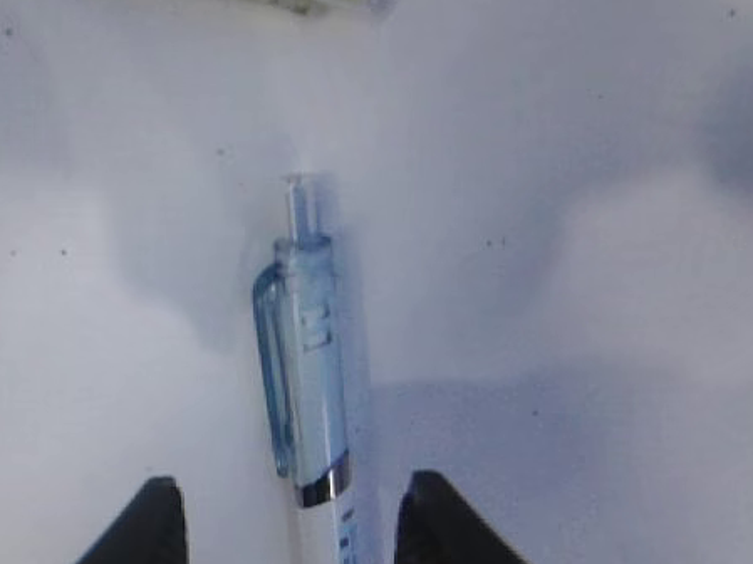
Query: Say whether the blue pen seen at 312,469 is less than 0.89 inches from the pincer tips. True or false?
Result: False
